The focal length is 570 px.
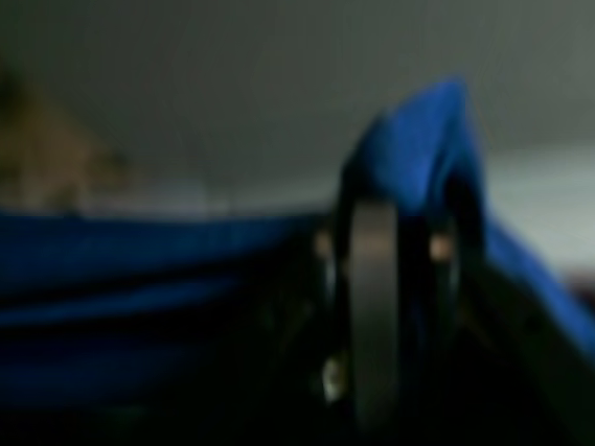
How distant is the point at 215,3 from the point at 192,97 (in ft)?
0.362

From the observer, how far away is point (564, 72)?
46.0 cm

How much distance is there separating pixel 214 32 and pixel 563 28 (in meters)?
0.293

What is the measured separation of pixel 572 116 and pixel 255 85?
0.962 ft

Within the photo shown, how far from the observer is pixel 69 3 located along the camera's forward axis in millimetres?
539

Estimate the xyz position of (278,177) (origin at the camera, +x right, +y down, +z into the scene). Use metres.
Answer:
(-0.017, -0.050, 0.654)

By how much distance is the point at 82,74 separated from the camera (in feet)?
1.973

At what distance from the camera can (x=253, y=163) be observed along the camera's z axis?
0.645 m

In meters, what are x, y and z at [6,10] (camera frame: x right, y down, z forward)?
(-0.245, -0.182, 0.559)

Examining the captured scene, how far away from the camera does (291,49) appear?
520mm

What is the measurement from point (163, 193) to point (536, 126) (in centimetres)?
44.3

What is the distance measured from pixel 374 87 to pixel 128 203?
1.241 feet

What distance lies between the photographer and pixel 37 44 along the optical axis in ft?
1.906

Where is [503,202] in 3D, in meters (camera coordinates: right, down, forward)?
(0.194, -0.020, 0.519)

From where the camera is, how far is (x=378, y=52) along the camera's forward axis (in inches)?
19.57

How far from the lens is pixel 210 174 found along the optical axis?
2.225ft

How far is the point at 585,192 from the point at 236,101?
34.1 centimetres

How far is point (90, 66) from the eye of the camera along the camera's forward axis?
589mm
